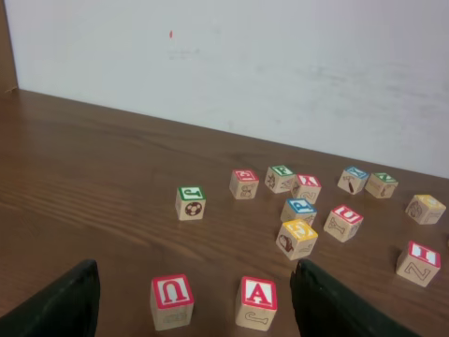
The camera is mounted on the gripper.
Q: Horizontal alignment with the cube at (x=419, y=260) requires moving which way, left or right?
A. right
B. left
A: A
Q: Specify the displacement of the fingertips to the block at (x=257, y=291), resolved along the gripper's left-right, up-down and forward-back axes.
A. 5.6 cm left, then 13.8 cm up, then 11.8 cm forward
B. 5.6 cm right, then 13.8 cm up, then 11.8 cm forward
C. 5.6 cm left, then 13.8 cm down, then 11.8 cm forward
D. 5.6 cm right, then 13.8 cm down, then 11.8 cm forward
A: D
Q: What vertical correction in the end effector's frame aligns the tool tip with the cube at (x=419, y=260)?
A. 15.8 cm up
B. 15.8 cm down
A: B
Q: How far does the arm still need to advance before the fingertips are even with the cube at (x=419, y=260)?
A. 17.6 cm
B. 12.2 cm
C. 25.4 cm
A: A
